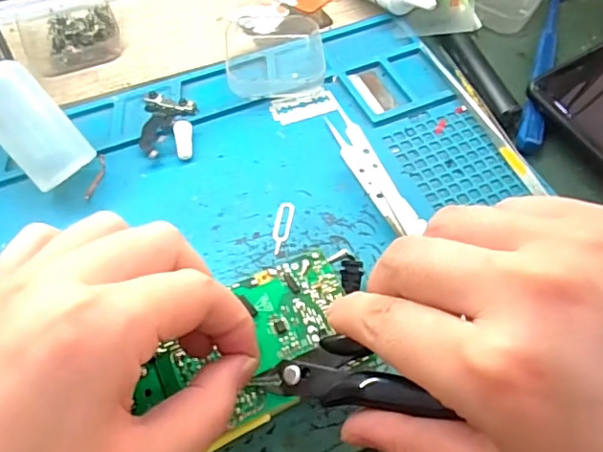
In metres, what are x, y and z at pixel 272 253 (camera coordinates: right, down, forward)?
(-0.015, 0.014, 0.281)

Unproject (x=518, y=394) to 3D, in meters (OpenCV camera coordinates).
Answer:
(0.051, 0.040, 0.126)

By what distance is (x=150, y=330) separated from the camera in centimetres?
15.4

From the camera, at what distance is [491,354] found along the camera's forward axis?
129mm

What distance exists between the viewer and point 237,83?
1.107ft

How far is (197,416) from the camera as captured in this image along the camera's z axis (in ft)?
0.567

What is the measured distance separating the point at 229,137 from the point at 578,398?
24.6cm

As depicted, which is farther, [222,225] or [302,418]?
[222,225]

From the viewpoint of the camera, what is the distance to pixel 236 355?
0.194 meters

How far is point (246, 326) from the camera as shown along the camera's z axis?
19.7cm

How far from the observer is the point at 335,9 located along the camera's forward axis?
1.314 feet

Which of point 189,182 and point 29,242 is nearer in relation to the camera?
point 29,242

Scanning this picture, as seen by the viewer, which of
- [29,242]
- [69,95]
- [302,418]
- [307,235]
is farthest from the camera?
[69,95]

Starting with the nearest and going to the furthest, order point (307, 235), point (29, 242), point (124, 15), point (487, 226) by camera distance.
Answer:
point (487, 226) → point (29, 242) → point (307, 235) → point (124, 15)

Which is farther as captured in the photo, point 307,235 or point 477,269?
point 307,235

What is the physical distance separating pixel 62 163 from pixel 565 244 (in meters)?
0.248

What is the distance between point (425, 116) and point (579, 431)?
0.245 m

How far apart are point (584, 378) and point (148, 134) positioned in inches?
10.41

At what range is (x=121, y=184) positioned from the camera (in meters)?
0.303

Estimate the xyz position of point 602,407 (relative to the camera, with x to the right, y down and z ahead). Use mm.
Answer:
(70, 42, 123)

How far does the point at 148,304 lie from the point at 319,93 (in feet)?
0.740

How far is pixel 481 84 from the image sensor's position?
13.49 inches

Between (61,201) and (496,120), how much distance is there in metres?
0.260
